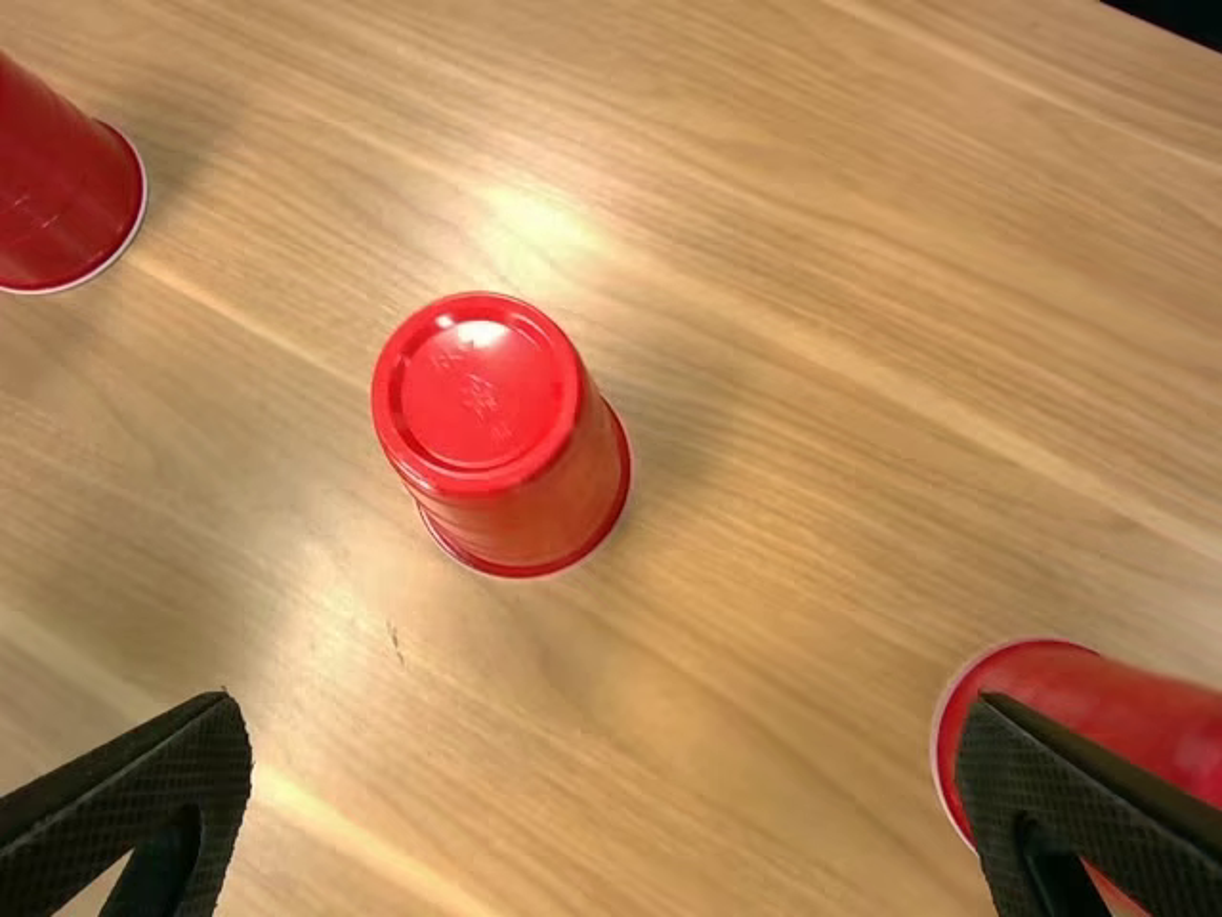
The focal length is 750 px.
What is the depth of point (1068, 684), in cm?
25.2
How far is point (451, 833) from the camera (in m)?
0.295
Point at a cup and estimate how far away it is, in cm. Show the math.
Location: (503, 438)
Edge pixels: (409, 490), (590, 381)
Span in the image = sqrt((590 - 409)**2 + (490 - 381)**2) = 211 px
Real span ~ 6.3 cm
Depth = focal length * real span / span in the image = 750 * 6.3 / 211 = 22.4 cm
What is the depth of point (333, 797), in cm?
29.9
